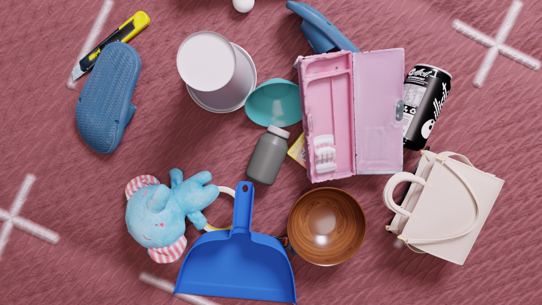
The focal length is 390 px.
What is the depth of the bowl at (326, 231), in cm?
74.1
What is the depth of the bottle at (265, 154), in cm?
73.3
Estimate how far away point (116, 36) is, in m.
0.72
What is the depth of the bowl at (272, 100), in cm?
71.8
